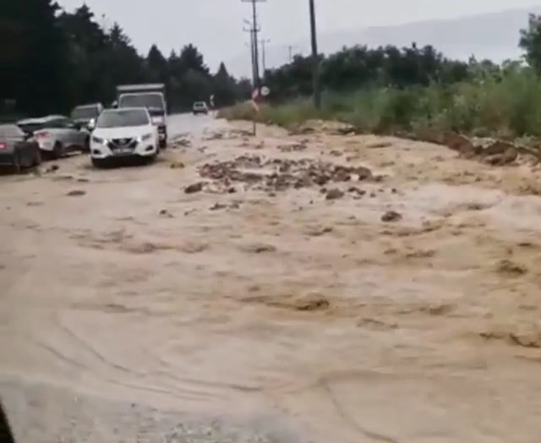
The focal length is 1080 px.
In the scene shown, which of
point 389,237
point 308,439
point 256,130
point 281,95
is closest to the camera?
point 308,439

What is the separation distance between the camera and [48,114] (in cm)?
1116

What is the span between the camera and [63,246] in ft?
32.4

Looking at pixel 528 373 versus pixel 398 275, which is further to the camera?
pixel 398 275

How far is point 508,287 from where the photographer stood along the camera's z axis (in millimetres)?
7176

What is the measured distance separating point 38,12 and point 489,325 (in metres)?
3.89

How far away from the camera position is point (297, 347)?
584 cm

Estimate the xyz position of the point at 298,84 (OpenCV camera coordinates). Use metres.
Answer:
(1.22, -5.87, 46.34)

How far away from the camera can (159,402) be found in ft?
15.8

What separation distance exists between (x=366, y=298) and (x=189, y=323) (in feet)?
4.07

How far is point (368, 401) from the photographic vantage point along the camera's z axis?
4.82 metres

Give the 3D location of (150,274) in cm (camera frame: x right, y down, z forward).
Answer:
(-92, 40, 823)

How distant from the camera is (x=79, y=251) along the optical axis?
31.3 feet

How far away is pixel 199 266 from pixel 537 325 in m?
3.09

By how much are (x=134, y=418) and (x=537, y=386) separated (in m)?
1.88

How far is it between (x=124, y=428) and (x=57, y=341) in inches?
81.5

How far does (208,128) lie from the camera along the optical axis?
3391 centimetres

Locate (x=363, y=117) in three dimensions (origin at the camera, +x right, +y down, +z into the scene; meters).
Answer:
(2.38, -2.67, 27.73)

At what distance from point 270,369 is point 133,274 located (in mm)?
3062

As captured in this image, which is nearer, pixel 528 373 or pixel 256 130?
pixel 528 373

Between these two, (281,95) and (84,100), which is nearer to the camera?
(84,100)

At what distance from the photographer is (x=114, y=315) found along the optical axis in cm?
686

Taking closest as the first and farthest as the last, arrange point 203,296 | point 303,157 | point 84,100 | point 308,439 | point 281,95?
point 308,439
point 203,296
point 84,100
point 303,157
point 281,95
